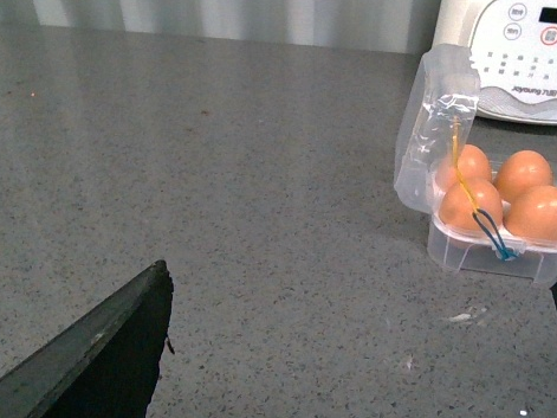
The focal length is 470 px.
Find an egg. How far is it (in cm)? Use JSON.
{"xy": [541, 214], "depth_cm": 30.8}
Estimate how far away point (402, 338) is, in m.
0.281
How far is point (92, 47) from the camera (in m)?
0.719
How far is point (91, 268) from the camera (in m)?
0.316
